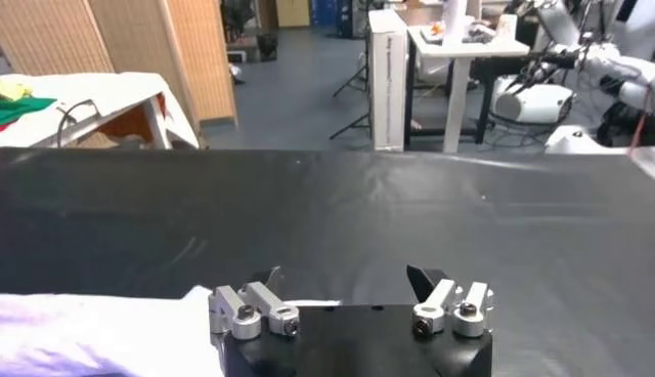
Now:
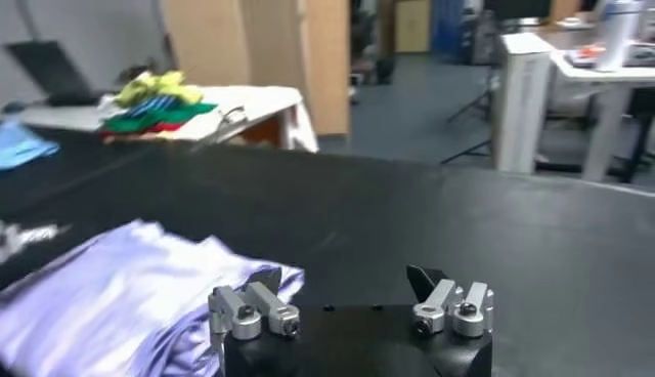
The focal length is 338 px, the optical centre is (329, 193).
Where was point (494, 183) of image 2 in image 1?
[358, 165]
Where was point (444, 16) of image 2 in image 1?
out of view
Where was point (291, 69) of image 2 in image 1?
[158, 48]
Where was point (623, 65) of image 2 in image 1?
[463, 41]
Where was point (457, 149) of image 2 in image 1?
[344, 122]
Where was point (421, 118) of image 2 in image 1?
[307, 94]
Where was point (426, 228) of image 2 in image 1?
[289, 220]
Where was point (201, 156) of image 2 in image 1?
[33, 166]
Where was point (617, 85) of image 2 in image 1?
[461, 59]
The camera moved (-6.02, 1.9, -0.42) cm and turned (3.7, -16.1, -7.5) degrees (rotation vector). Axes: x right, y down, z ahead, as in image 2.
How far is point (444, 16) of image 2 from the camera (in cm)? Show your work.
In image 1: out of view, so can't triangulate
Estimated depth ≈ 667.2 cm
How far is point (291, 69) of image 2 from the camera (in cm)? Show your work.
In image 1: (158, 48)
Lens distortion: small
With the camera's turn undone = (158, 48) rotated by (-3.7, 16.1, 7.5) degrees = (284, 71)
Shift in x = 284 - 291 = -7 px, too small to triangulate
Estimated depth ≈ 227.5 cm
